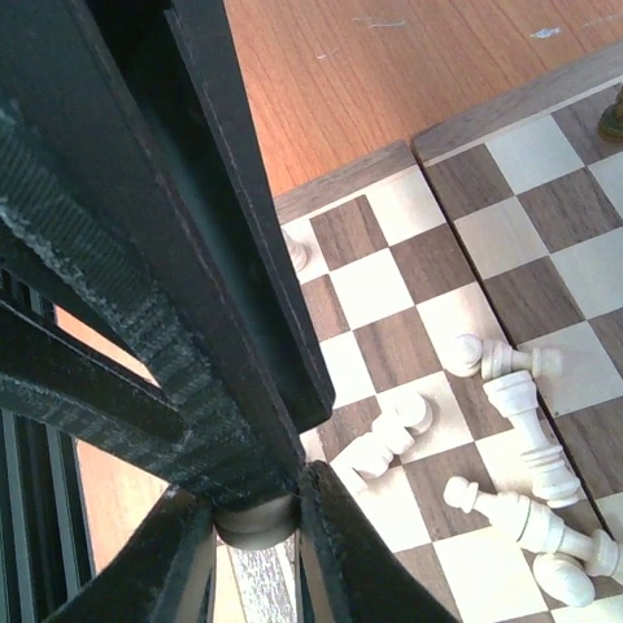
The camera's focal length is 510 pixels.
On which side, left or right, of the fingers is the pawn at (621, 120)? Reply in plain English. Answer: That's right.
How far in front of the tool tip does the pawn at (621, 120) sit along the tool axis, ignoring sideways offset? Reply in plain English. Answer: About 5.9 inches, forward only.
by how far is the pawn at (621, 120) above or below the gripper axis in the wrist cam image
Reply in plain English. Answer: 2.1 inches up in the wrist view.
